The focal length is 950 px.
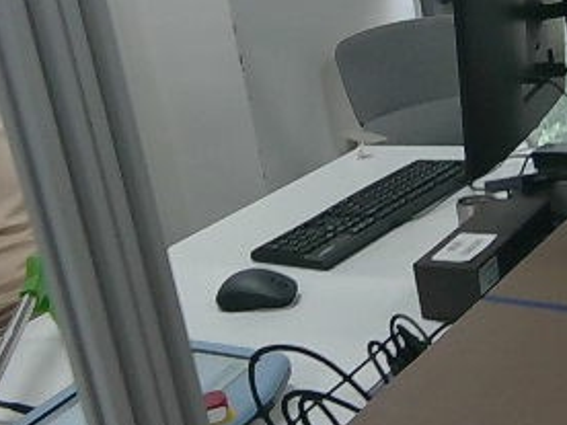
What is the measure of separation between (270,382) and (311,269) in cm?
33.7

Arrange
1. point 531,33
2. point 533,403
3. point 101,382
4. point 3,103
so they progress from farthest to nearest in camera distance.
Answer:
point 531,33
point 533,403
point 101,382
point 3,103

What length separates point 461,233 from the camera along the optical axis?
1.099 meters

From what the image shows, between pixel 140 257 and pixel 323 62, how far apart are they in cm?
217.4

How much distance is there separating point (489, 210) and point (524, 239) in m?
0.071

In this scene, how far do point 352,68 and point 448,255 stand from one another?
1648 mm

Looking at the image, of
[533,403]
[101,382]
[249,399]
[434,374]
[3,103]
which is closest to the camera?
[3,103]

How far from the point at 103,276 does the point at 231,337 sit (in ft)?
2.032

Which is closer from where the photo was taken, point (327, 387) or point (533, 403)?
point (533, 403)

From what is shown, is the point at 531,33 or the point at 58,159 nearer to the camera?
the point at 58,159

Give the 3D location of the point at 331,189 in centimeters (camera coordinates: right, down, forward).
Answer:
(7.9, -3.7, 156.5)

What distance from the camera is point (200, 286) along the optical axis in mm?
1287

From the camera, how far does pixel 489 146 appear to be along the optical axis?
1.110m

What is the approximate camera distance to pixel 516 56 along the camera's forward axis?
118.5 centimetres

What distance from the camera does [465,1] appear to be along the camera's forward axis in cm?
103.0

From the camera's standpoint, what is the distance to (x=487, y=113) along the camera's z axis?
1.104 meters

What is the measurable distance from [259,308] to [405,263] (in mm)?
194

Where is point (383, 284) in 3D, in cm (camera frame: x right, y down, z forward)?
(12.2, 8.7, 116.9)

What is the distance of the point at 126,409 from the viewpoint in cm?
52.0

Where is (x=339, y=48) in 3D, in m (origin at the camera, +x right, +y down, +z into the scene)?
(0.158, -0.460, 2.643)

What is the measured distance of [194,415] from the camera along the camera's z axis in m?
0.546

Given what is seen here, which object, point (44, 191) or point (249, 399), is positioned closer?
point (44, 191)

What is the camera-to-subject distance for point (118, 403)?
20.36 inches
